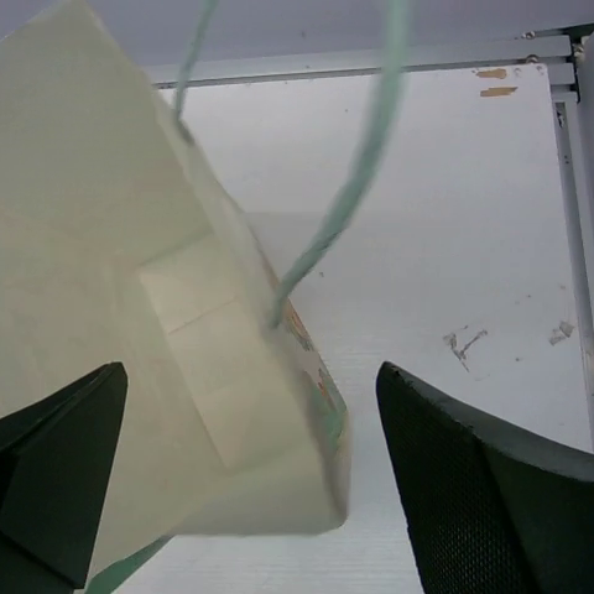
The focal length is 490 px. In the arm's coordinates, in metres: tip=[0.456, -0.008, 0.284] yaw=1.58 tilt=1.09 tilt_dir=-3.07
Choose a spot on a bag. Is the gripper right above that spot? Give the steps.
Bag: pixel (131, 260)
Spot straight below the gripper: (290, 390)
Error right in the image ≈ -0.132 m
Error up in the image ≈ 0.109 m
Image right, in the arm's axes = (cos(yaw), sin(yaw)) = (cos(1.58), sin(1.58)) = (-0.009, 1.000)
Image up, in the arm's axes = (-sin(yaw), cos(yaw)) = (-1.000, -0.009)
Move = error right × image right + error up × image up = -0.132 × (-0.009, 1.000) + 0.109 × (-1.000, -0.009) = (-0.108, -0.133) m
Target = tip + move = (0.456, -0.008) + (-0.108, -0.133) = (0.348, -0.141) m
Length of the move = √((-0.108)² + (-0.133)²) = 0.171 m
Lined up (within 0.02 m)? 0.171 ≥ 0.02, so no
